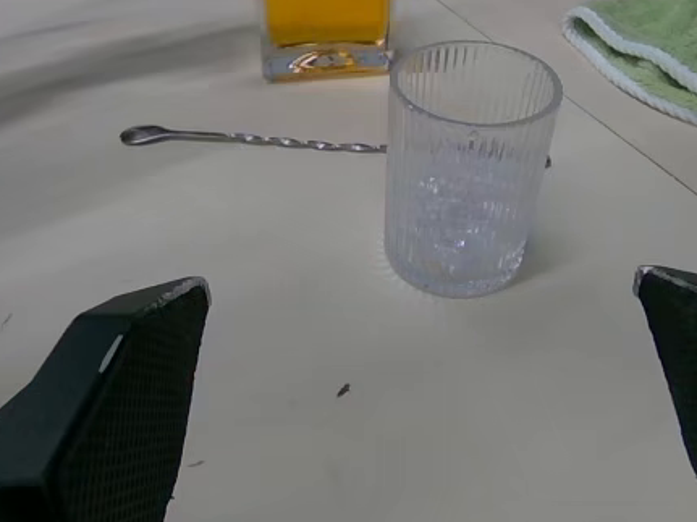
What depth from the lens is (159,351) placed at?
81mm

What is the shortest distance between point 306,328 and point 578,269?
0.436ft

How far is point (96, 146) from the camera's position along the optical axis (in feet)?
1.206

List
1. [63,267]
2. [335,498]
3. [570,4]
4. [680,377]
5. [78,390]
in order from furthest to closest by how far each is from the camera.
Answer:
[570,4], [63,267], [335,498], [680,377], [78,390]

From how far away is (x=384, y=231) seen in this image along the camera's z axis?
322 mm

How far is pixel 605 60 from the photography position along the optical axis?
16.73 inches

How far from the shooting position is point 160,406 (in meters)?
0.082

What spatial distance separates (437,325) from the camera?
281mm

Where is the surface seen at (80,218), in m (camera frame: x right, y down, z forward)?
(-0.136, -0.021, 0.325)

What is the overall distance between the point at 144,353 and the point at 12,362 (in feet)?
0.731

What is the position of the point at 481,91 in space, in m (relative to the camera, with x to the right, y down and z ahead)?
(0.060, -0.076, 0.282)

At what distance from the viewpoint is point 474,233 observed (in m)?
0.264

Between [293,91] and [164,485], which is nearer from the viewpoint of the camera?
[164,485]

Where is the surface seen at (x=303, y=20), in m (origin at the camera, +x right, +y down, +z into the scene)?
(-0.029, -0.156, 0.409)

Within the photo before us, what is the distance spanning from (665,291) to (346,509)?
15.9 cm

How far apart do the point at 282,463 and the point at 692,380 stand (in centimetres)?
17.3

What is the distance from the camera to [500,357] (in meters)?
0.268

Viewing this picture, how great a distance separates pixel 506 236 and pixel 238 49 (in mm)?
268

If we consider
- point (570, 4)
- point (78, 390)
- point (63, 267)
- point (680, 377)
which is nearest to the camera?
point (78, 390)

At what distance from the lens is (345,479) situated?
0.756 ft

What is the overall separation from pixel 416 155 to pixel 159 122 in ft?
0.655

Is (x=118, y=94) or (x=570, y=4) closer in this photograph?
(x=118, y=94)
